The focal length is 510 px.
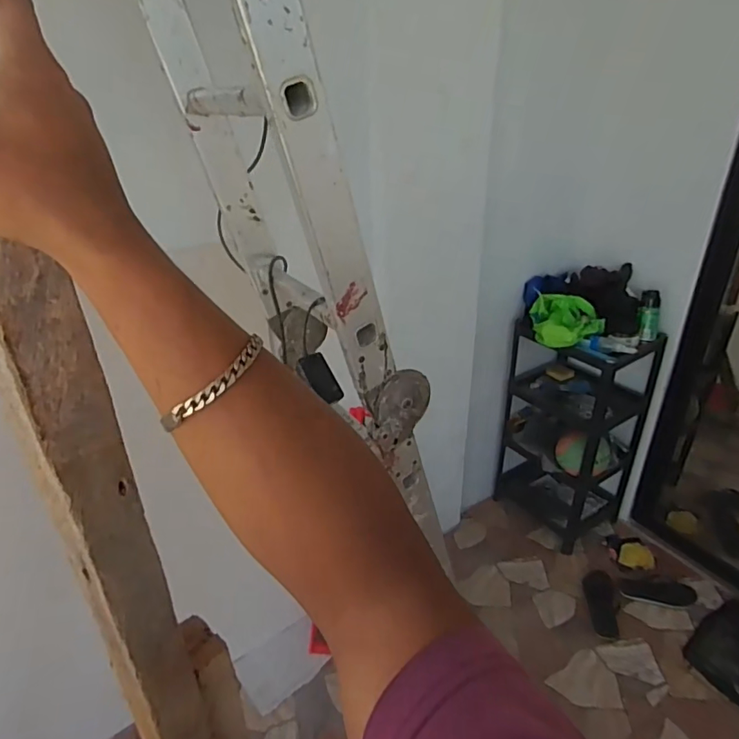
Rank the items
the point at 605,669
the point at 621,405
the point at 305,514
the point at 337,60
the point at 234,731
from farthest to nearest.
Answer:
the point at 621,405 > the point at 605,669 > the point at 337,60 > the point at 234,731 > the point at 305,514

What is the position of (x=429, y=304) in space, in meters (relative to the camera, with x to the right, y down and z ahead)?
(0.183, -0.201, 1.565)

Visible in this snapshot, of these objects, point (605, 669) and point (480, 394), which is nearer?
point (605, 669)

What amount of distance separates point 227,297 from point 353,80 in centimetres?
57.1

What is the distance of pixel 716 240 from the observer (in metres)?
1.486

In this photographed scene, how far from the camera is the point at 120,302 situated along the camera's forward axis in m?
0.236

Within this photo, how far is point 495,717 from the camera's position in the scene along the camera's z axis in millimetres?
206

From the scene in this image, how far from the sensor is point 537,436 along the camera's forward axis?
1934 millimetres

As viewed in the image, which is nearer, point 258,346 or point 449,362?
point 258,346

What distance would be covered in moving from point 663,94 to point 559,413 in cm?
109.8

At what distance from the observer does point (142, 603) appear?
357mm

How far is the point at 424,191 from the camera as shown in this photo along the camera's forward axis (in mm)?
1417

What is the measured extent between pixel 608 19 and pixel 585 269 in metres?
0.855

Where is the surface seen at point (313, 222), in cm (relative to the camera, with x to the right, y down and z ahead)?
(-6.2, -16.3, 56.2)

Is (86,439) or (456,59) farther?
(456,59)

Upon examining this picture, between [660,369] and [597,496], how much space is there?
1.817ft

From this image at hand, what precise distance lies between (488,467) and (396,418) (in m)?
1.422

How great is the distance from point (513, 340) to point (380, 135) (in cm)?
91.4

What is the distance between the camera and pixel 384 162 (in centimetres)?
131.9

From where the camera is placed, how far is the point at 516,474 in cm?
204.6

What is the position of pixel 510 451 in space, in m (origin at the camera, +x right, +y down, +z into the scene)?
(0.571, 0.333, 2.060)

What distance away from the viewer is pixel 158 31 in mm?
690

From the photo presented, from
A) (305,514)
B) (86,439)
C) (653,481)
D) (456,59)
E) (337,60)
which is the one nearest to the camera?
(305,514)
